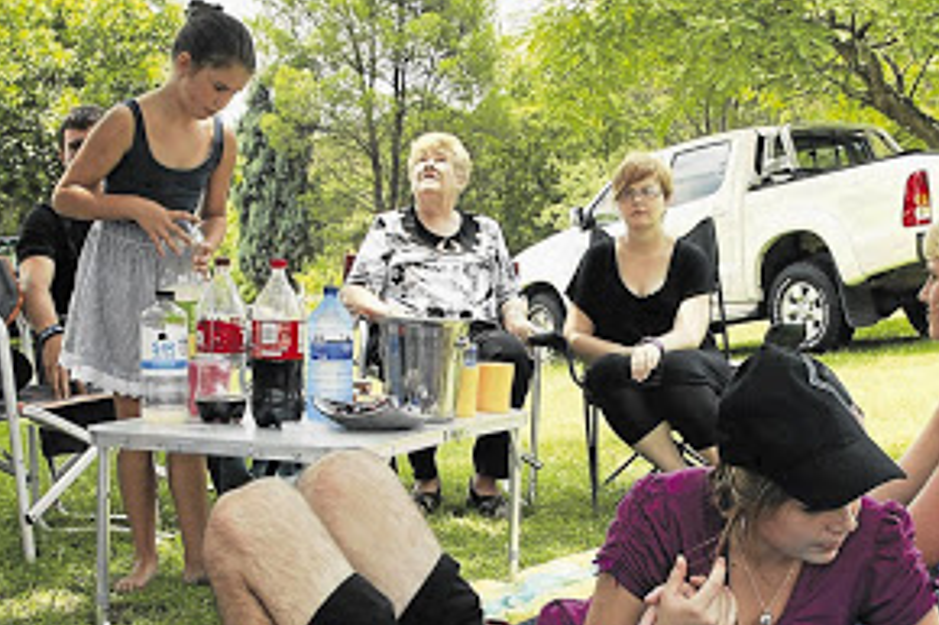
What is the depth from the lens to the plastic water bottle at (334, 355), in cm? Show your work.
Edge pixels: (325, 287), (324, 409)
True size parallel to the image plane ≈ 30.3 cm
Size in pixels = √((325 - 324)² + (409 - 287)²) = 122 px
Focal length ≈ 1420 px
Distance from the camera = focal length × true size / size in pixels = 1420 × 30.3 / 122 = 352.7 cm
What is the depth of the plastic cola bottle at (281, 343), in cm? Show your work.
Edge pixels: (276, 258), (276, 428)
True size parallel to the image plane ≈ 39.7 cm
Size in pixels = 428 - 258 = 170 px
Distance from the camera = focal length × true size / size in pixels = 1420 × 39.7 / 170 = 331.6 cm
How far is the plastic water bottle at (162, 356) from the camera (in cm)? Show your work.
Edge pixels: (167, 291), (166, 420)
True size parallel to the image plane ≈ 31.4 cm
Size in pixels = √((167 - 166)² + (420 - 291)²) = 129 px
Distance from the camera = focal length × true size / size in pixels = 1420 × 31.4 / 129 = 345.6 cm
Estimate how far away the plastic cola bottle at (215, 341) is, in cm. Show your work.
Edge pixels: (221, 257), (219, 425)
True size parallel to the image plane ≈ 39.4 cm
Size in pixels = √((221 - 219)² + (425 - 257)²) = 168 px
Distance from the camera = focal length × true size / size in pixels = 1420 × 39.4 / 168 = 333.0 cm
